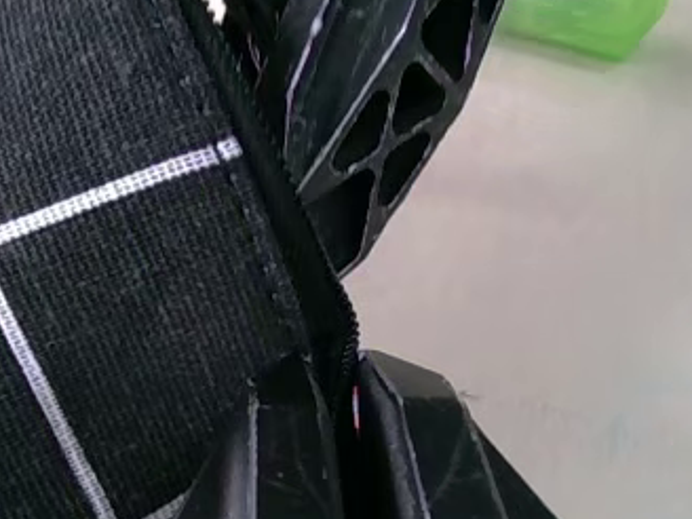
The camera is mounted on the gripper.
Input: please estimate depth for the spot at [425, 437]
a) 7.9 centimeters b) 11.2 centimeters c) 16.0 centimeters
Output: a) 7.9 centimeters
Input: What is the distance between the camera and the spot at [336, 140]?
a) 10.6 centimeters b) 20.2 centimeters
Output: a) 10.6 centimeters
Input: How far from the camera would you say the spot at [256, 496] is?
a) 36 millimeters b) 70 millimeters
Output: b) 70 millimeters
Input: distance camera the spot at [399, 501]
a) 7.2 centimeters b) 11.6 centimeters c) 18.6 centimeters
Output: a) 7.2 centimeters
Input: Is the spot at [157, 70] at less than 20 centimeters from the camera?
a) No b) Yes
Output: b) Yes
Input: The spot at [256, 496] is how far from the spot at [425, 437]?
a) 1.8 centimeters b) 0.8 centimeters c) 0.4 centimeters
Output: a) 1.8 centimeters
